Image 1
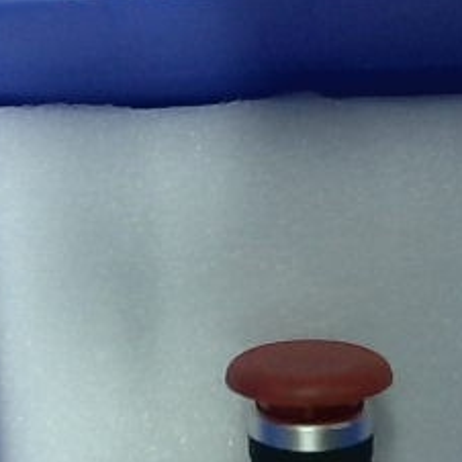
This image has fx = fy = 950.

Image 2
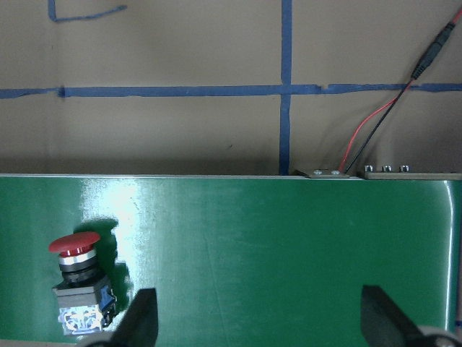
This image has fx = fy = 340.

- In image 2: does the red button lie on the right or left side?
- left
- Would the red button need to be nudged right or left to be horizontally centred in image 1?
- left
